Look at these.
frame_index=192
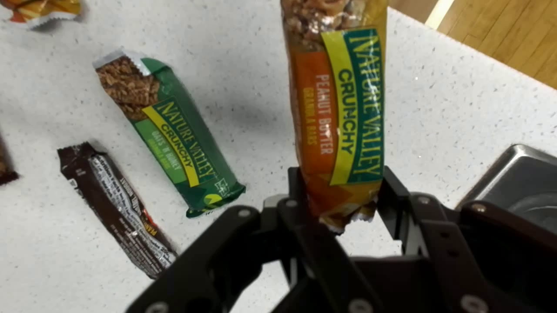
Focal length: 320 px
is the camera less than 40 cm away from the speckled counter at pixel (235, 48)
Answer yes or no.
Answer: Yes
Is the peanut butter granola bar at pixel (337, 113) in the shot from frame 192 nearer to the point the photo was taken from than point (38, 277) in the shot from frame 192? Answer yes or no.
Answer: Yes
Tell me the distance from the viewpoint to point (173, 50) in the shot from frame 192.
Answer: 21.9 cm.
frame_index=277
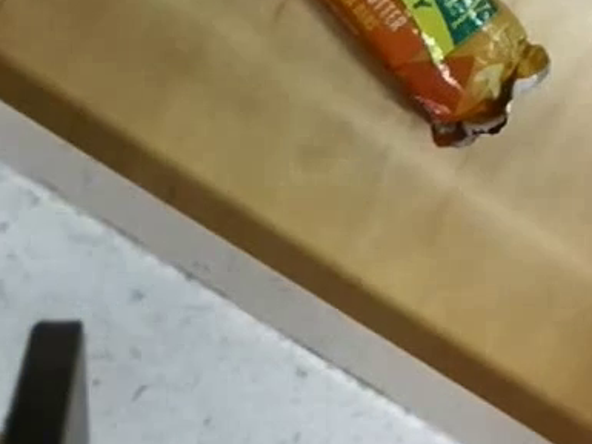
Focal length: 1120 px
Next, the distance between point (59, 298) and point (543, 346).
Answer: Around 22.4 cm, point to point.
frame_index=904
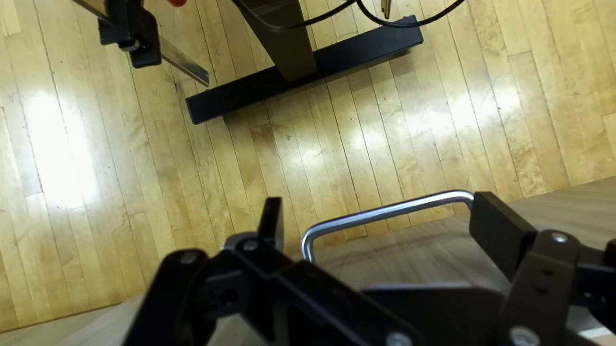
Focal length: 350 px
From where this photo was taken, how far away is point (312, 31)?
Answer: Looks like 95.6 cm.
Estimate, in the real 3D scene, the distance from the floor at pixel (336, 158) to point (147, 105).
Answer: I'd say 54.9 cm.
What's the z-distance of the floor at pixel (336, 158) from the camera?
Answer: Somewhere near 94.1 cm.
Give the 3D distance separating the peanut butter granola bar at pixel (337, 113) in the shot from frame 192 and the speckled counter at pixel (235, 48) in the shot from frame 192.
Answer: 11.9 cm or so.
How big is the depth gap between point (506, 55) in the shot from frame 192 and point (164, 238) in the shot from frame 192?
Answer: Depth difference is 77.1 cm.
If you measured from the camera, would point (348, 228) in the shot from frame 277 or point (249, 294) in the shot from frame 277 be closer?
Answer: Point (249, 294) in the shot from frame 277 is nearer.
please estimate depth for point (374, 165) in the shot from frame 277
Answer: It's roughly 38.5 cm from the lens.
